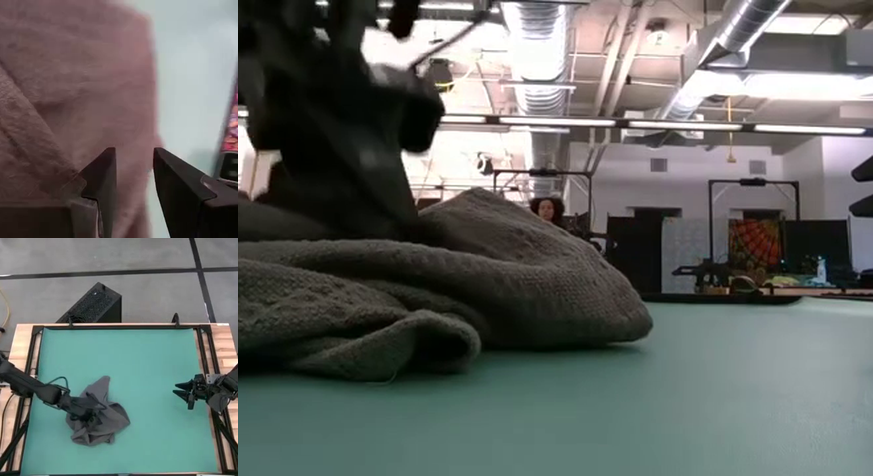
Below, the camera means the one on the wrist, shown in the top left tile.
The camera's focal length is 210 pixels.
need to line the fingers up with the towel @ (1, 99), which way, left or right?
left

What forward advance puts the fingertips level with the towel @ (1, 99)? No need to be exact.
1 centimetre

